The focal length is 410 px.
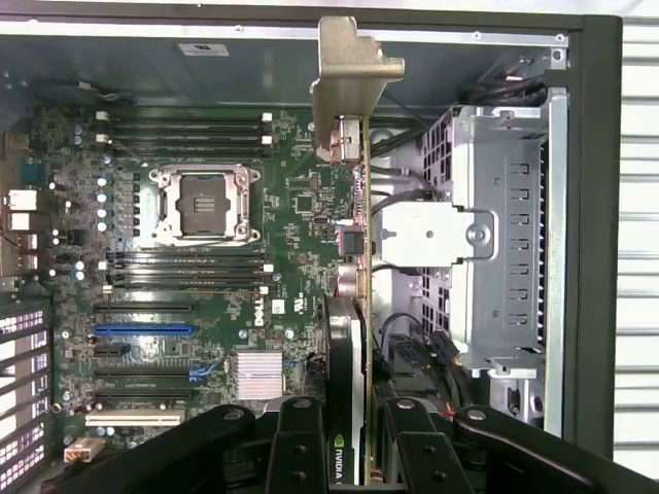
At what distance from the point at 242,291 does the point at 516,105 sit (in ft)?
0.890

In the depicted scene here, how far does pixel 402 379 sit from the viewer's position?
0.311 meters

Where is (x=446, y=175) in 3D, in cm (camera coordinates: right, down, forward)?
(9.4, -6.1, 32.3)

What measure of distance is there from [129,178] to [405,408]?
0.352 meters

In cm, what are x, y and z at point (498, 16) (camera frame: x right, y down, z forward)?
(10.0, -13.8, 23.6)

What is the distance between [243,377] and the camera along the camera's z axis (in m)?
0.377

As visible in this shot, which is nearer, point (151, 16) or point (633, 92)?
point (151, 16)

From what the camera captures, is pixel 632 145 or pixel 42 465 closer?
pixel 42 465

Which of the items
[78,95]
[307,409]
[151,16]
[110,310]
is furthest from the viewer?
[110,310]

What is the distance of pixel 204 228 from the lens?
374mm

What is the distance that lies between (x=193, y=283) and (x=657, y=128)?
1.525ft

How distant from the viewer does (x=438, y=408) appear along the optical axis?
0.308 metres

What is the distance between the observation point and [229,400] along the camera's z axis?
0.381m

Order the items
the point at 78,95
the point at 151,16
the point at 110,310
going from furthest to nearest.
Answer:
the point at 110,310 → the point at 78,95 → the point at 151,16

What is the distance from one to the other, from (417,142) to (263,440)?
13.92 inches

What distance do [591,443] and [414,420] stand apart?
0.210m

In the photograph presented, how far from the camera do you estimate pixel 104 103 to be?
0.363 meters

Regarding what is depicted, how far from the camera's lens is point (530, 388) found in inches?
11.03

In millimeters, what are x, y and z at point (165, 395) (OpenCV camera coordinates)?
(-153, 135, 378)

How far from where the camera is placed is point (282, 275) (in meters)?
0.380

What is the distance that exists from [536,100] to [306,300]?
24.5cm

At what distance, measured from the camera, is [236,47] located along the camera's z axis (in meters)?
0.247

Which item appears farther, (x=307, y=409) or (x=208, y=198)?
(x=208, y=198)
